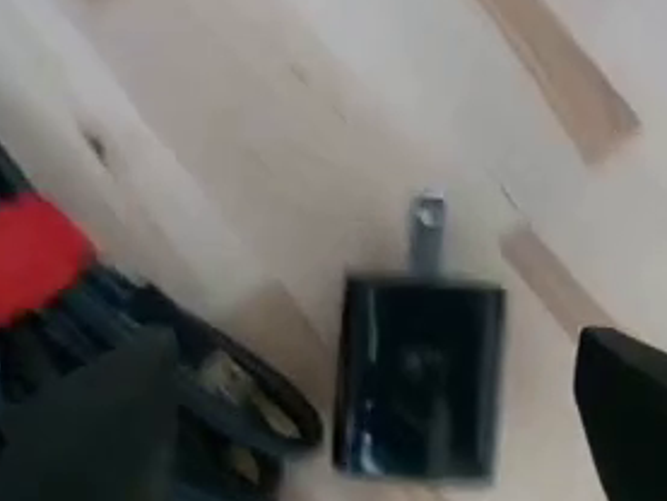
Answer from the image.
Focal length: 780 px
### How far into the scene is the black plug adapter at (x=422, y=374), counting from the camera?
[A] 63 centimetres
[B] 15 centimetres
[C] 30 centimetres
[D] 129 centimetres
[B] 15 centimetres

### depth from camera for point (x=213, y=319)
[A] 9 centimetres
[B] 13 centimetres
[C] 6 centimetres
[D] 18 centimetres
[D] 18 centimetres

### Depth estimate for point (x=239, y=184), please.
[A] 10 centimetres
[B] 32 centimetres
[C] 57 centimetres
[D] 18 centimetres
[D] 18 centimetres

### is point (x=307, y=213) nearer to camera compared to point (x=593, y=408)
[A] No
[B] Yes
[A] No

### What's the distance to point (x=140, y=321) from the camera position?
[A] 3 centimetres
[B] 9 centimetres
[C] 6 centimetres
[D] 16 centimetres
[D] 16 centimetres

### Give me the range from the camera to point (x=290, y=49).
[A] 12 centimetres
[B] 18 centimetres
[B] 18 centimetres

### For this image, determine the depth of point (x=174, y=61).
[A] 39 centimetres
[B] 18 centimetres
[C] 26 centimetres
[D] 12 centimetres
[B] 18 centimetres

